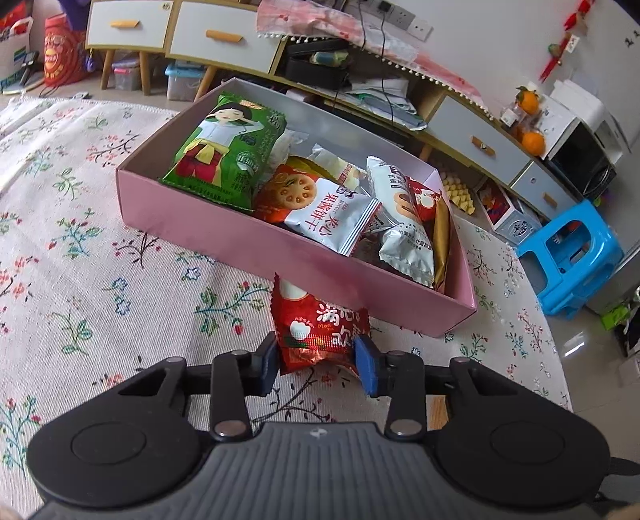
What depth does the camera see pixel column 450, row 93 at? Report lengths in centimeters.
Somewhere near 77.8 cm.
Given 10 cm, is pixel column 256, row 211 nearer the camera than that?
no
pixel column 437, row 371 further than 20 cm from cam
no
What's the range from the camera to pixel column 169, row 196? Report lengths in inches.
5.7 in, roughly.
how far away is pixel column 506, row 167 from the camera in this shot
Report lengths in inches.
Around 37.8 in.
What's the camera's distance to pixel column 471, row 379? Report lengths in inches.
Its depth is about 3.3 in.
